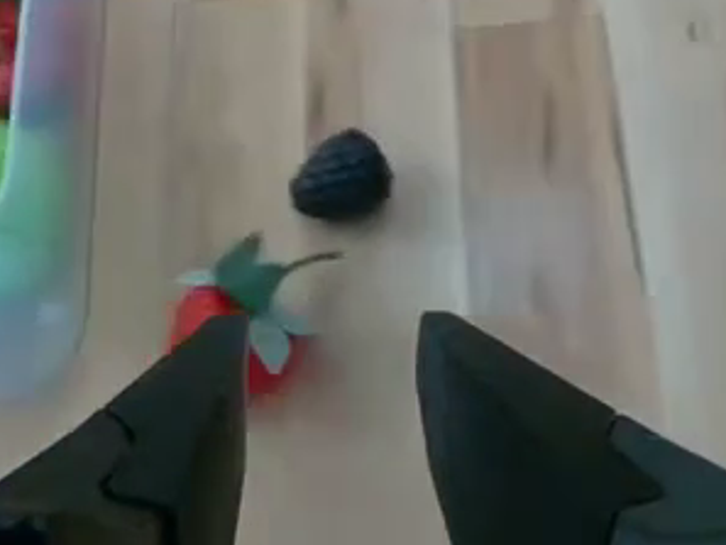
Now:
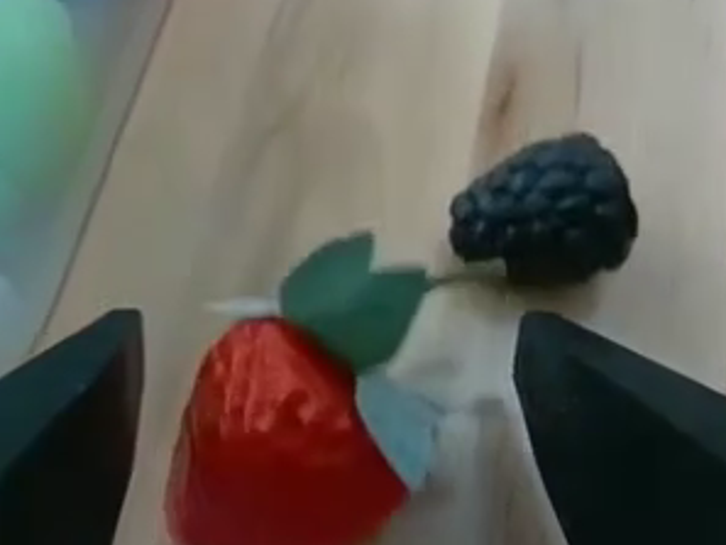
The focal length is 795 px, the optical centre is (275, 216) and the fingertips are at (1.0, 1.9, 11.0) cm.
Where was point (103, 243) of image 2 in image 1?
[105, 257]
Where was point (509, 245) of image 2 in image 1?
[322, 208]
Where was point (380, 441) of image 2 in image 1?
[261, 355]
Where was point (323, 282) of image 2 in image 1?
[236, 268]
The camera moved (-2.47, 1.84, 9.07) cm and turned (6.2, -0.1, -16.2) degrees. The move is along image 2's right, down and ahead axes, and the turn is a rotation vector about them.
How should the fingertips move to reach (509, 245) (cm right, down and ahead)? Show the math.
In image 1: (322, 208)
Lens distortion: small
Corrected for the turn = (322, 208) rotated by (-6.2, 0.1, 16.2) degrees = (312, 307)
Parallax in x = 312 − 509 = -197 px
Pixels from centre = 312 − 275 = 37 px
Depth = (focal length × move right − pixels from centre × move ahead) ÷ parallax = (795 × (-2.47) − 37 × 9.07) ÷ (-197) = (-1963.65 − 335.59) ÷ (-197) = -2299.24 ÷ (-197) = 11.7 cm
Right of the camera = (x − centre x) × depth ÷ focal length = (509 − 275) × 11.7 ÷ 795 = 3.4 cm
Down from the camera = (y − centre y) × depth ÷ focal length = (245 − 216) × 11.7 ÷ 795 = 0.4 cm
From the fingertips = (right, down, depth) − fingertips = (3.4, 0.4, 11.7) − (1.0, 1.9, 11.0) = (2.4, -1.5, 0.7) cm
Between the fingers? maybe
